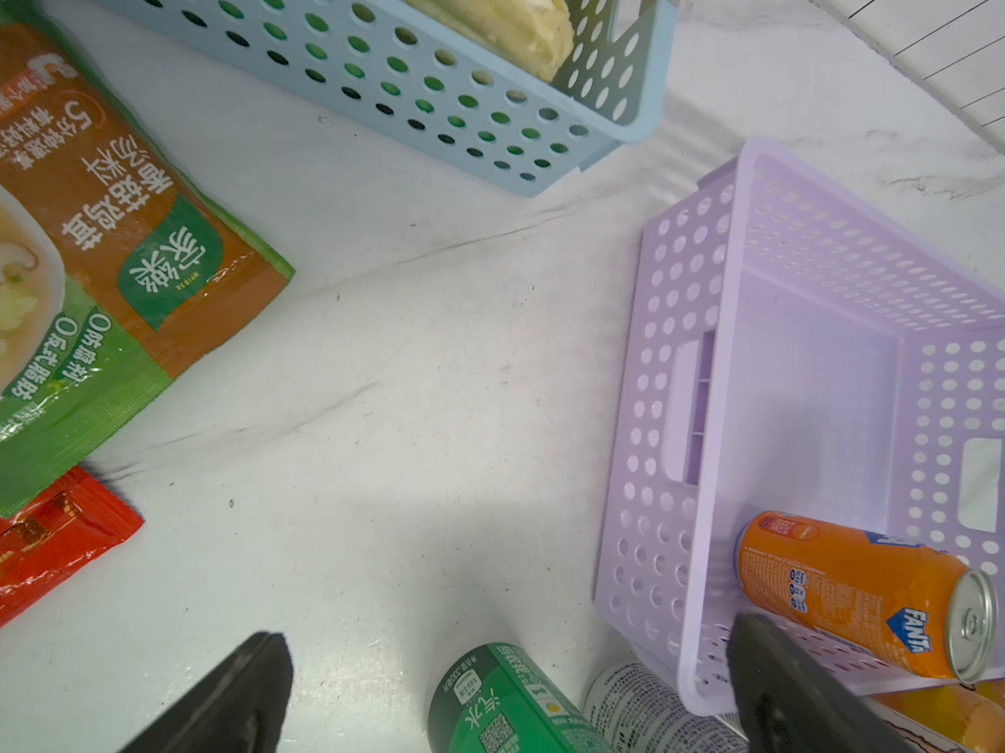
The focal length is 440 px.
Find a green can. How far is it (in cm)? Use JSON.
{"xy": [508, 732], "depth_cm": 18.2}
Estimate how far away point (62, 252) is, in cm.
15.7
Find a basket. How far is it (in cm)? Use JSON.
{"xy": [832, 368], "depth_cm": 36.5}
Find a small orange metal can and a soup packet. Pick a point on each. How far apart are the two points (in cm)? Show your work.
Small orange metal can: pixel (867, 587), depth ≈ 23.6 cm
Soup packet: pixel (43, 274), depth ≈ 15.4 cm
Offset in the image plane ≈ 38.2 cm
Depth offset = 23.6 − 15.4 = 8.2 cm
Distance = √(offset in the image plane² + depth offset²) = √(38.2² + 8.2²) = 39.1 cm
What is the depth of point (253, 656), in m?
0.09
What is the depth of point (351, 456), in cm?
21.4
